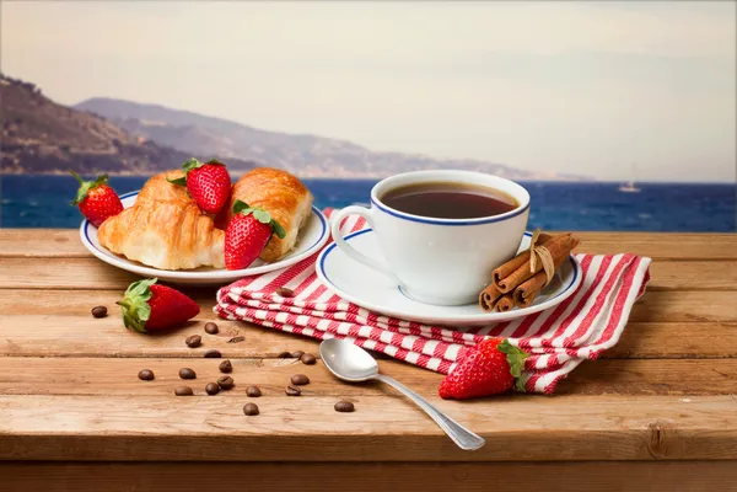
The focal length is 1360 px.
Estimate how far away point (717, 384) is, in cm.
74.0
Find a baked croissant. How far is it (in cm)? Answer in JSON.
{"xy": [165, 229], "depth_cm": 86.5}
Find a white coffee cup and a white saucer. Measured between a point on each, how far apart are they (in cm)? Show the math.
White coffee cup: at (439, 241), depth ≈ 77.2 cm
White saucer: at (412, 310), depth ≈ 78.9 cm
Gap across the image ≈ 4.3 cm
Depth gap = 78.9 − 77.2 = 1.7 cm
Straight-line distance = √(gap across the image² + depth gap²) = √(4.3² + 1.7²) = 4.6 cm
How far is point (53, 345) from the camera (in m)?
0.786
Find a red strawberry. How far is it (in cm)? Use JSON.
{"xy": [485, 370], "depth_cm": 71.5}
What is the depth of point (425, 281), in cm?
79.1
